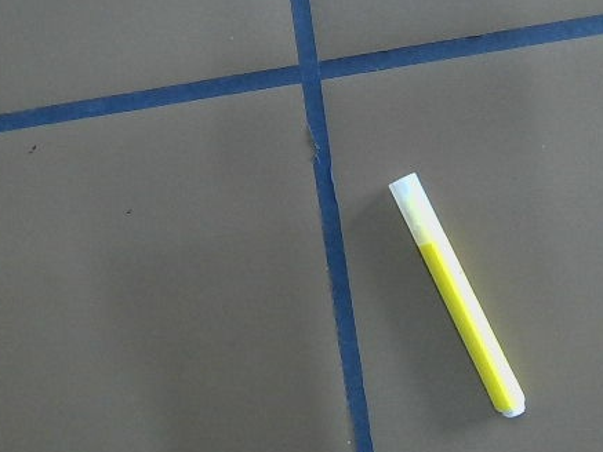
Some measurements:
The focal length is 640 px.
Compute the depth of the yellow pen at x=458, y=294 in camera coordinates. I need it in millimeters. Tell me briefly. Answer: The yellow pen at x=458, y=294 has a depth from the camera of 324 millimeters.
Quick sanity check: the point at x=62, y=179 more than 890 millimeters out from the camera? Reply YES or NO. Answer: NO
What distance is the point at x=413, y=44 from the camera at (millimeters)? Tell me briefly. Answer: Measured from the camera, the point at x=413, y=44 is 330 millimeters away.
